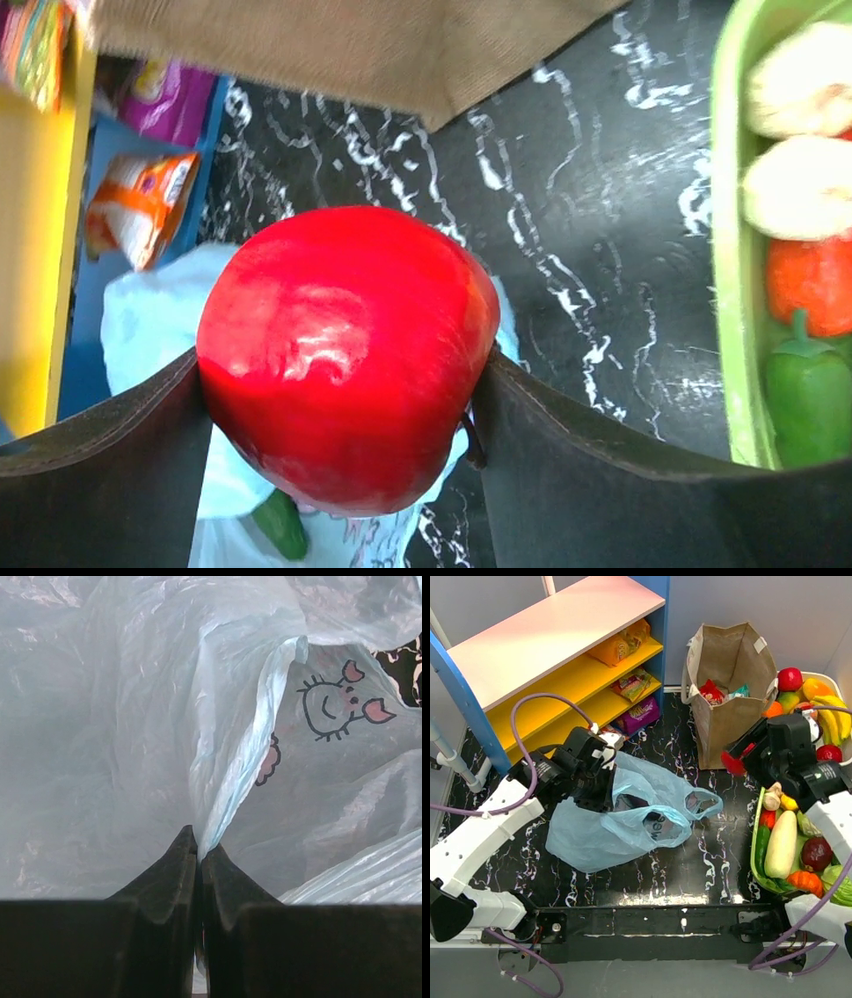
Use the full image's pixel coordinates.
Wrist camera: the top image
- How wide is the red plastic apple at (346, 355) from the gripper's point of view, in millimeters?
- 64 millimeters
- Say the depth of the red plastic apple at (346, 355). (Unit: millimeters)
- 102 millimeters
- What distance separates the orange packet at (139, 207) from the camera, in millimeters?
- 487 millimeters
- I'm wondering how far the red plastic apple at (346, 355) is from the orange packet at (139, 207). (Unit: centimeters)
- 44.4 centimeters
